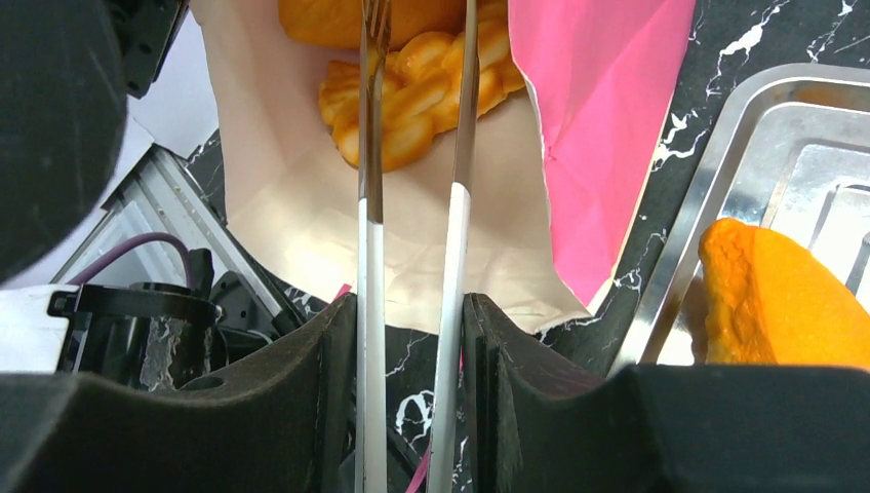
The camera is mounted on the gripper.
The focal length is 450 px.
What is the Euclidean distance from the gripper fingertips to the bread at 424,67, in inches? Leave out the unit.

8

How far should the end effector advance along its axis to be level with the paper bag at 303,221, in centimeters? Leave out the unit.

8

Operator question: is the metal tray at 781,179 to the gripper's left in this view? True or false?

false

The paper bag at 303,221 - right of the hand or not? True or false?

false

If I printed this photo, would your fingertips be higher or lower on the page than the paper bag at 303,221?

lower

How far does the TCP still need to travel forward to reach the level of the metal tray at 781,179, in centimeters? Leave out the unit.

11

